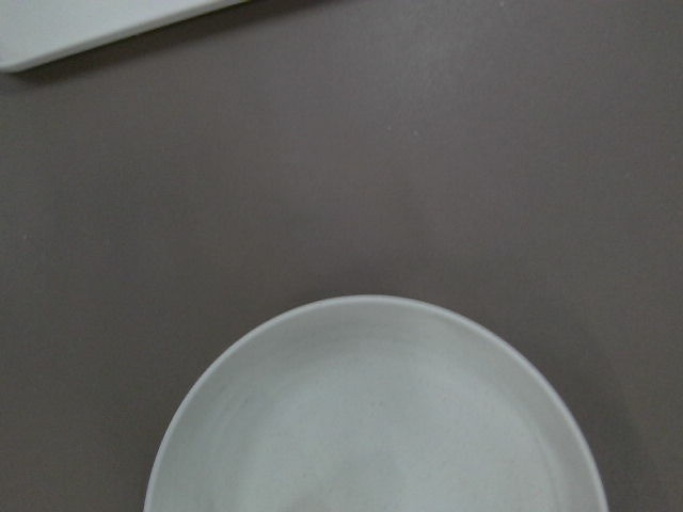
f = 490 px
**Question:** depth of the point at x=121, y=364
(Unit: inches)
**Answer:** 10.6 inches.

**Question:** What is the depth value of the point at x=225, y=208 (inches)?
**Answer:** 10.7 inches.

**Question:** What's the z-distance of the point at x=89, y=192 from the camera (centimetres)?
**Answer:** 28.1 centimetres.

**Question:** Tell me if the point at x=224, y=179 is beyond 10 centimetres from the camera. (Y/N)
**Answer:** Y.

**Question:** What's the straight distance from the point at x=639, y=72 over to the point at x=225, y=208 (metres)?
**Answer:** 0.224 metres.

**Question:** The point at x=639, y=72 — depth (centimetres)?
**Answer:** 24.6 centimetres.

